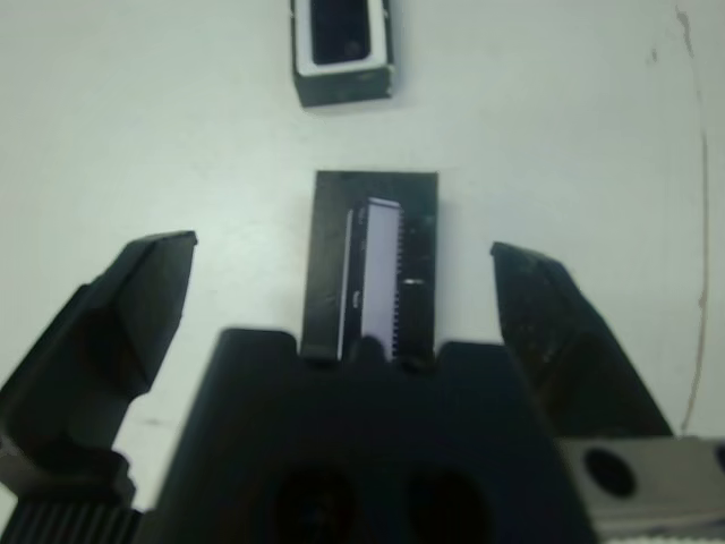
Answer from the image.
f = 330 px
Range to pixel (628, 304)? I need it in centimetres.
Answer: About 15.4 centimetres.
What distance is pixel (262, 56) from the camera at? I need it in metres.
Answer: Maybe 0.207 metres.
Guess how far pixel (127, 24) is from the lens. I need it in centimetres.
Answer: 22.7 centimetres or so.
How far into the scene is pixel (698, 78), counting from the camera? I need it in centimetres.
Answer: About 16.2 centimetres from the camera.
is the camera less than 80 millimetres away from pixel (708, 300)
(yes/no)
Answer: No
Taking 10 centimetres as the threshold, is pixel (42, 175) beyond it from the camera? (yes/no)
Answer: Yes
